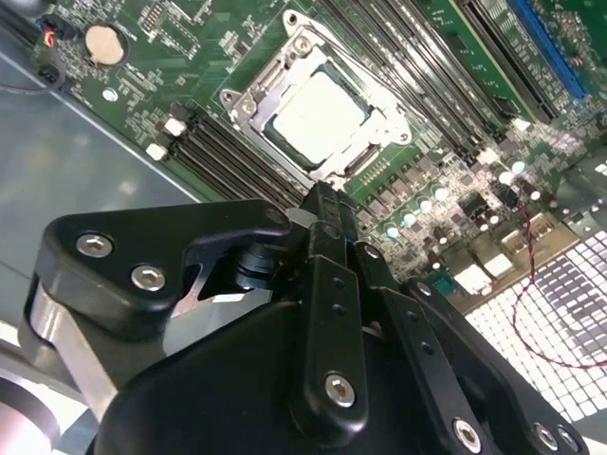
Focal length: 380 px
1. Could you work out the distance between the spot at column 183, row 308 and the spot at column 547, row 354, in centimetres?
Around 20.6 centimetres.
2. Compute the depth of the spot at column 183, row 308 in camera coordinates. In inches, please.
Around 3.6 inches.
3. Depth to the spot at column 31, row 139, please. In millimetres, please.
Around 182 millimetres.
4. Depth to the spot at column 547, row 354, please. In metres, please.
Around 0.205 metres.
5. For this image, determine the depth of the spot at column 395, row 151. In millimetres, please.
Around 238 millimetres.
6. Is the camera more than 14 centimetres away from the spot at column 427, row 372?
No.
